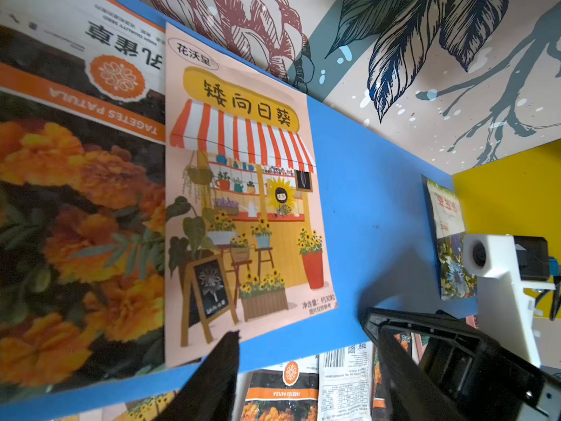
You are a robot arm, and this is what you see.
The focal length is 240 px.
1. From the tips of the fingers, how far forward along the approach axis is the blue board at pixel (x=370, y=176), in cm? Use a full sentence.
The approach-axis offset between the TCP and the blue board at pixel (x=370, y=176) is 17.2 centimeters.
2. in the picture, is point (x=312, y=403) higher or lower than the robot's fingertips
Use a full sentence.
Point (x=312, y=403) is lower in the picture.
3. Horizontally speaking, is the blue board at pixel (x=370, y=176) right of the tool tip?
Yes
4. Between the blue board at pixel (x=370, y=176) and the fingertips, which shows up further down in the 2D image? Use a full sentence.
In the 2D image, the fingertips appear further down.
